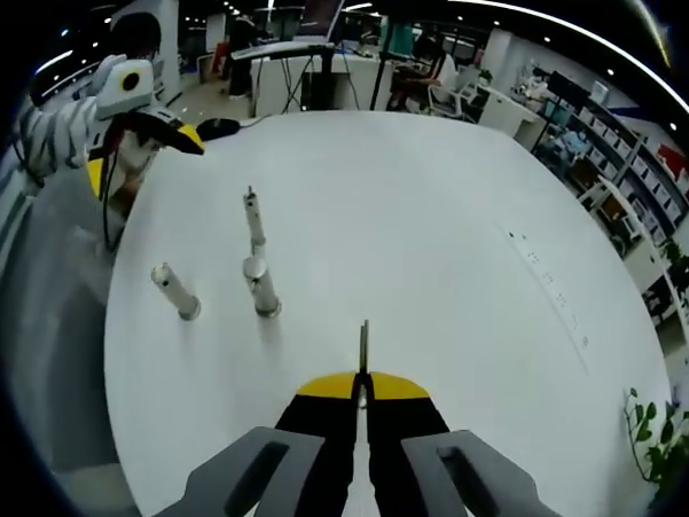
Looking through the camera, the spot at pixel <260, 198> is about 308 mm away.
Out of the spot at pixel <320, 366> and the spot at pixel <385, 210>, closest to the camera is the spot at pixel <320, 366>.
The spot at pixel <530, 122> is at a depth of 2259 mm.
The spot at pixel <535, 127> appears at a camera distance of 2283 mm.
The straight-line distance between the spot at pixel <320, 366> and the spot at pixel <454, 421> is 132 mm.
